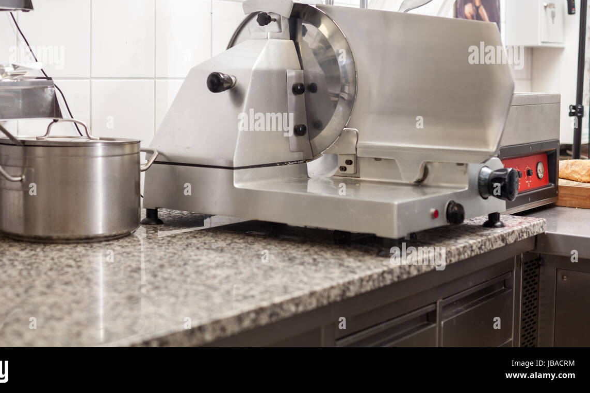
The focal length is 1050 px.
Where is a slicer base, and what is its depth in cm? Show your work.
Location: (310, 197)
Endpoints: (147, 186), (501, 210)
Span in pixels = √((501 - 147)² + (210 - 186)²) = 355 px
True span ≈ 60.1 cm
Distance from the camera = focal length · true span / span in pixels = 1050 · 60.1 / 355 = 177.8 cm
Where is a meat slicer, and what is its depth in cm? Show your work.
Location: (339, 119)
Endpoints: (157, 130), (506, 117)
Span in pixels = √((506 - 157)² + (130 - 117)²) = 349 px
True span ≈ 60.7 cm
Distance from the camera = focal length · true span / span in pixels = 1050 · 60.7 / 349 = 182.6 cm
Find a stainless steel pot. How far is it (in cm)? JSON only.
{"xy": [65, 185], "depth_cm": 171.9}
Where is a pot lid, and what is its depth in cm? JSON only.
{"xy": [65, 141], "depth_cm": 172.9}
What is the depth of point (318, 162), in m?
1.94
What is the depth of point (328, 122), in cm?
187.9
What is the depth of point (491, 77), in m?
1.75
